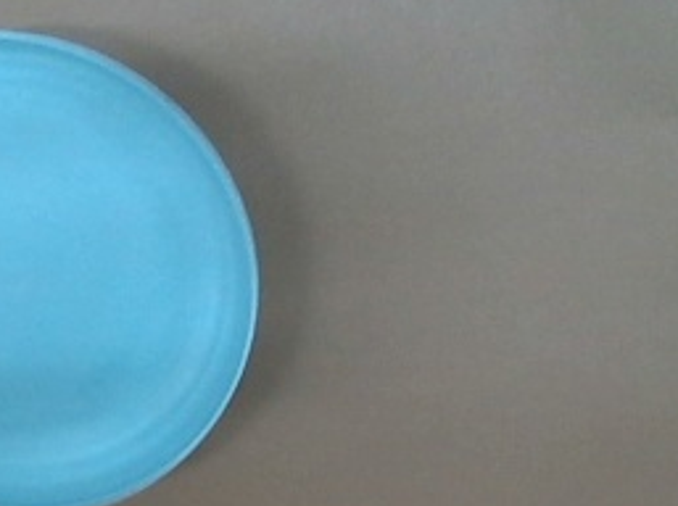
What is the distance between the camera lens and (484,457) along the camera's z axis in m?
0.446

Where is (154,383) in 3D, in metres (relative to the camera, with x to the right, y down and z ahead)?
(-0.077, 0.055, 0.421)

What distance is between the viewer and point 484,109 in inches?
16.09

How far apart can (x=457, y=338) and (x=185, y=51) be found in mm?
159

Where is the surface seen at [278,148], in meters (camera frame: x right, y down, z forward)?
(-0.025, -0.040, 0.405)

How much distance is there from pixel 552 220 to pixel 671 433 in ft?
0.356

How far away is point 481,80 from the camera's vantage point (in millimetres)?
406

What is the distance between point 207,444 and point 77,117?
0.147 metres

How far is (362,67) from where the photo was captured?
0.400 m

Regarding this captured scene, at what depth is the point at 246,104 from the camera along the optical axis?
399 millimetres

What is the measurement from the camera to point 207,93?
0.396 meters

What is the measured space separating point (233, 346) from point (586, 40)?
0.175 metres

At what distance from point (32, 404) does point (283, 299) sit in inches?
4.57

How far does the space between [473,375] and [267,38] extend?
16.1cm

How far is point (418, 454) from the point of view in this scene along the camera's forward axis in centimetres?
44.3

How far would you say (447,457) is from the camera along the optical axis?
0.445 meters

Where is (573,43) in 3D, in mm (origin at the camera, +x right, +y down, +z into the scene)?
(84, -76, 405)

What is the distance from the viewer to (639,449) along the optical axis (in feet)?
1.480
